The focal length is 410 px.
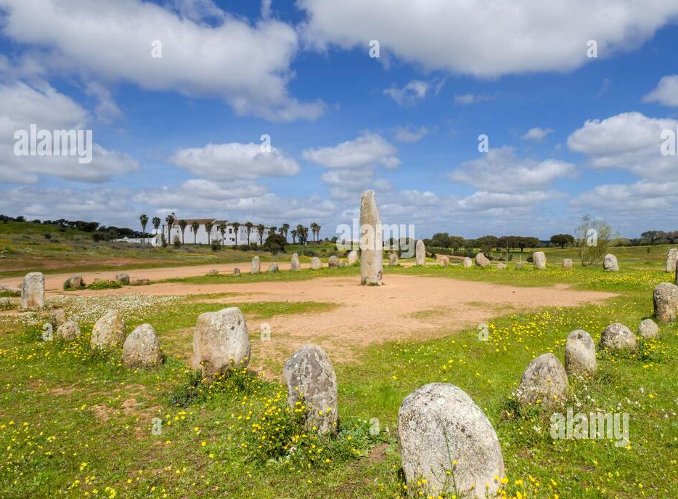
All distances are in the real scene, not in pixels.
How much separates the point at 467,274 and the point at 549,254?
162 feet

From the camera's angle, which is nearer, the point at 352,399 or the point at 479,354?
the point at 352,399

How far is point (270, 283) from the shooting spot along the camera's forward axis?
111 ft

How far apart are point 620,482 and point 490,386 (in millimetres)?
4261

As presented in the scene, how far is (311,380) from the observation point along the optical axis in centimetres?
749

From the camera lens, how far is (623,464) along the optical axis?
595 cm

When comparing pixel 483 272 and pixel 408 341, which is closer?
pixel 408 341

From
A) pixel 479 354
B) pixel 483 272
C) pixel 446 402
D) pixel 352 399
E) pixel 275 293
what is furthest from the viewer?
pixel 483 272

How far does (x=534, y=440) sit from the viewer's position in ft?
22.6

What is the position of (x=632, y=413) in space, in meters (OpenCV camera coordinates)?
(5.97, 3.34, 7.60)

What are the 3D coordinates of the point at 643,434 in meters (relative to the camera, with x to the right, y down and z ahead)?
(5.57, 3.39, 6.80)

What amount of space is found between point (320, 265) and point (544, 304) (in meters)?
32.9

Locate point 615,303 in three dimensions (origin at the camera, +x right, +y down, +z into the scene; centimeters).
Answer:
(1395, 272, 1920)

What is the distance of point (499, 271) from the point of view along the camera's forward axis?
37888mm

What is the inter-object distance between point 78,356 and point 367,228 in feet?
69.2

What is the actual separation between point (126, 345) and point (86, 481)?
583cm

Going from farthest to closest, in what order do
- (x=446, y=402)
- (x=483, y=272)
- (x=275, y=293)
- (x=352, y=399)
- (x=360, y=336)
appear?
(x=483, y=272) → (x=275, y=293) → (x=360, y=336) → (x=352, y=399) → (x=446, y=402)

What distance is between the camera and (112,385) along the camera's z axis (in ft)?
34.9

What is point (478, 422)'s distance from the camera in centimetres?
508

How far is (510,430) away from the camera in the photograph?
7323 millimetres

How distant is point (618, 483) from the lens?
18.0 feet

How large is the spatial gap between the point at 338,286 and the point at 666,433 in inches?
965

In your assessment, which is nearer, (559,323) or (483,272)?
(559,323)
